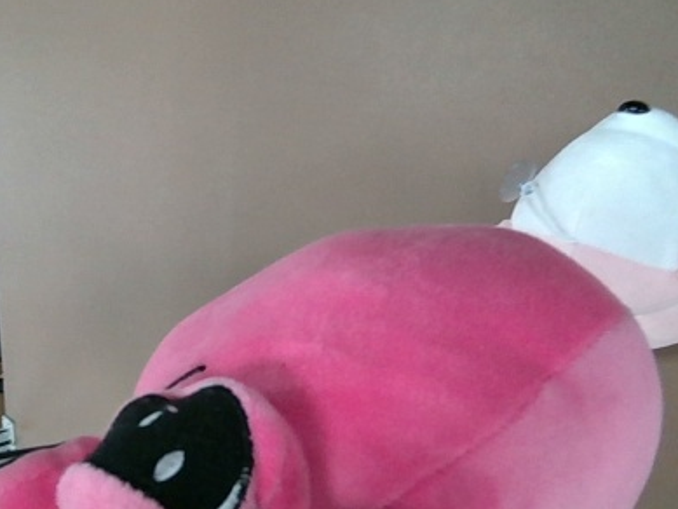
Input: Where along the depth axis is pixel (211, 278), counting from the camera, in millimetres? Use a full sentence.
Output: From the lens, pixel (211, 278) is about 846 mm away.
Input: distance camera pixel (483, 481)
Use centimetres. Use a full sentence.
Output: The estimated depth of pixel (483, 481) from the camera is 16.0 cm.
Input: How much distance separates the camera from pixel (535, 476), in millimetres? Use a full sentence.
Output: From where the picture was taken, pixel (535, 476) is about 165 mm away.
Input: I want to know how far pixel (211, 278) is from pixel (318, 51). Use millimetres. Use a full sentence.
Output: Measured point to point, pixel (211, 278) and pixel (318, 51) are 314 mm apart.
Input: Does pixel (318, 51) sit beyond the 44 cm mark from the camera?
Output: yep
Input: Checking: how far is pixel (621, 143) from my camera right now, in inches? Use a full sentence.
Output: The depth of pixel (621, 143) is 13.9 in.
